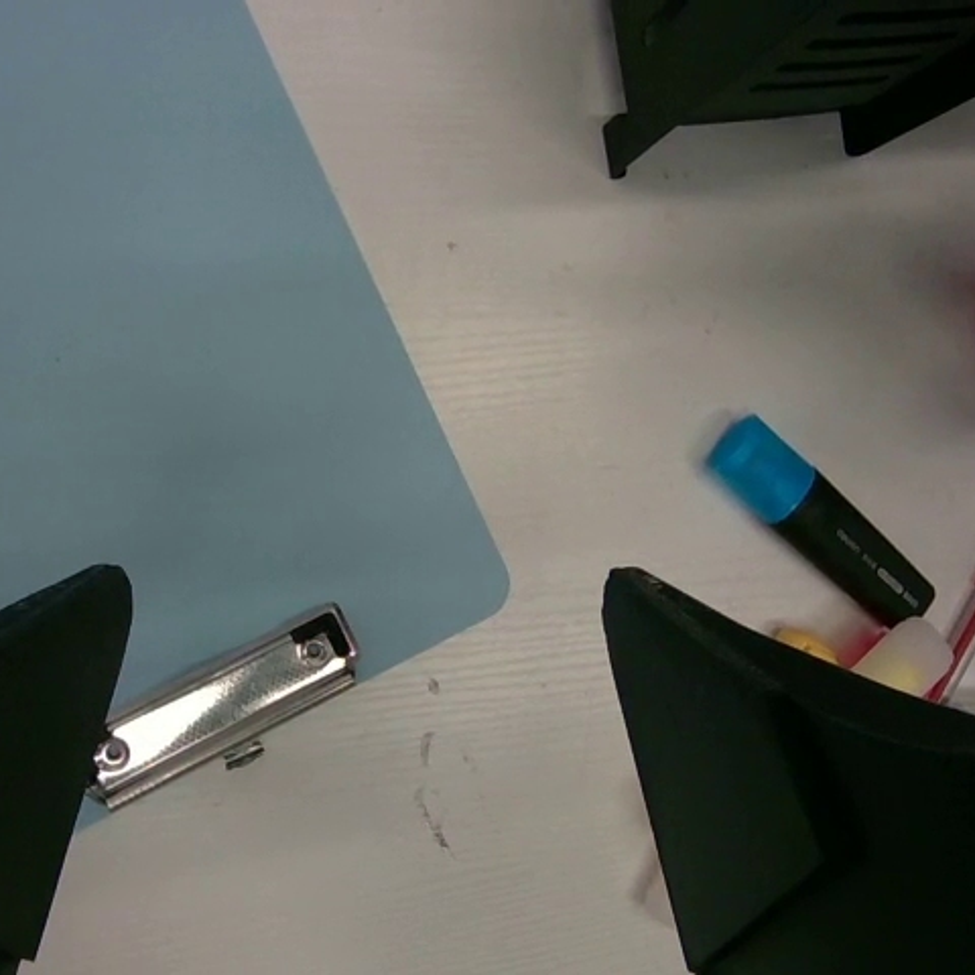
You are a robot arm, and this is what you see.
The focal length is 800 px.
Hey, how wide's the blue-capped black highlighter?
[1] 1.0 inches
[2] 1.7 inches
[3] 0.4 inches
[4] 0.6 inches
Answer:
1
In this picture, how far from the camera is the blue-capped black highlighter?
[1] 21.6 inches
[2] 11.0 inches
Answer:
2
